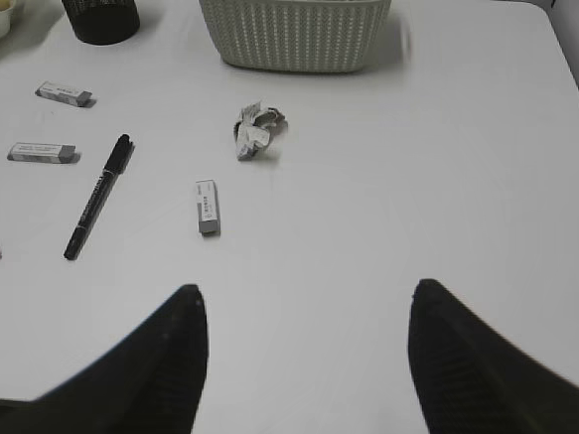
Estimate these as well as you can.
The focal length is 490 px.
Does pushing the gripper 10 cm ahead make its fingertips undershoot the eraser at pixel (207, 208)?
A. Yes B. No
A.
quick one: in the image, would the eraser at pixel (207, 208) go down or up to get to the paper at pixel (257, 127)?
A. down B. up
B.
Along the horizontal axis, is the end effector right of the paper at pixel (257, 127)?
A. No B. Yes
B.
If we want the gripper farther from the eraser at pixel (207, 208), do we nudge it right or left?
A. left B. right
B.
